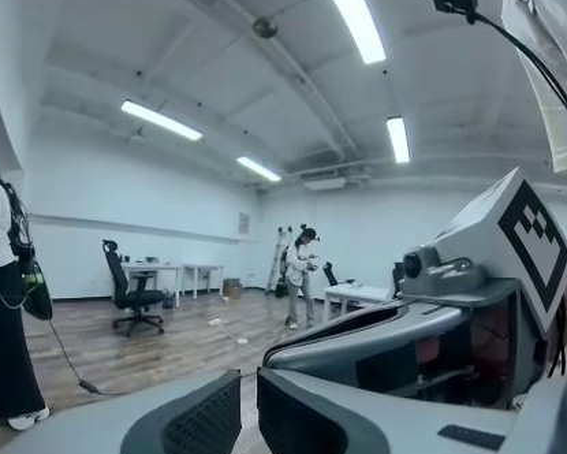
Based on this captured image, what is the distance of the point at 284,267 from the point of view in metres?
3.10

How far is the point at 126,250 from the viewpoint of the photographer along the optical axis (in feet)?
10.72

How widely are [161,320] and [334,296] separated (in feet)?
7.39

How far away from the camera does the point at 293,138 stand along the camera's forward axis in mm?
4180

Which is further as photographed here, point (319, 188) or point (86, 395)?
point (319, 188)

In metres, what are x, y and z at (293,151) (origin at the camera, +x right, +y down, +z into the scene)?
(0.234, -1.697, 4.650)

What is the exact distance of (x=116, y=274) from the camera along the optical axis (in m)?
1.89

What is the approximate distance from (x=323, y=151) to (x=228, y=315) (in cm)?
377.2

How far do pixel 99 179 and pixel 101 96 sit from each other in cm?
143.2

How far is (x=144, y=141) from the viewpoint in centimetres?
341.4

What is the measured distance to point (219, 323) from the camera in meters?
2.73

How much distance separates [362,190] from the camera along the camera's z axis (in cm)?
491.8

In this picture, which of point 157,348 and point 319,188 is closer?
point 157,348

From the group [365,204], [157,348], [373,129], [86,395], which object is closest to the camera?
[86,395]

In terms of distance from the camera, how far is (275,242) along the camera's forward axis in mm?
5898

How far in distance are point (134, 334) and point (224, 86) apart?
11.897ft

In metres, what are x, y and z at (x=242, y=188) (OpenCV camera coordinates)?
(-1.143, -1.133, 5.862)

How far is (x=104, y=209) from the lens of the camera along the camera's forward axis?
114.96 inches

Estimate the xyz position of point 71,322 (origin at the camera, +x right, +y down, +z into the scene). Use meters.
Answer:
(-2.733, 1.128, 1.639)

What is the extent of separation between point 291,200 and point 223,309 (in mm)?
3564

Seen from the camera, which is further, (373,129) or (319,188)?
(319,188)

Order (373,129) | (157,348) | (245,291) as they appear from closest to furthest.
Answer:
(157,348), (373,129), (245,291)

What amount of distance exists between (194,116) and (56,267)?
3497mm
